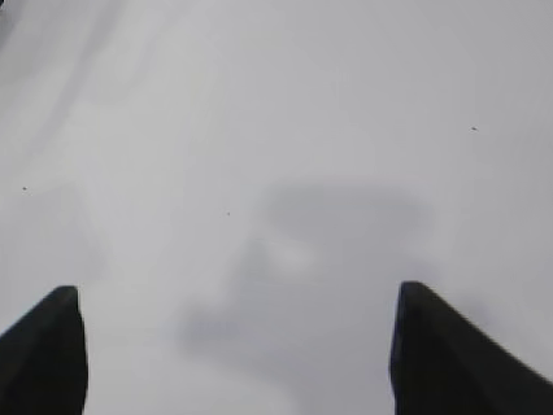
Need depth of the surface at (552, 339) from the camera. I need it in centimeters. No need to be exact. It's about 39 centimeters away.
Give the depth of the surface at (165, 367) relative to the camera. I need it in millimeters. 346 millimeters, roughly.
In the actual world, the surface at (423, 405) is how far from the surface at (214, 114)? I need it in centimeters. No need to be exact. 37 centimeters
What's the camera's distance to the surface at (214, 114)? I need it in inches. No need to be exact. Estimated at 18 inches.
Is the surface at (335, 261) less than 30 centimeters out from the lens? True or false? false
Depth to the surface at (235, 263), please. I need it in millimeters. 387 millimeters.
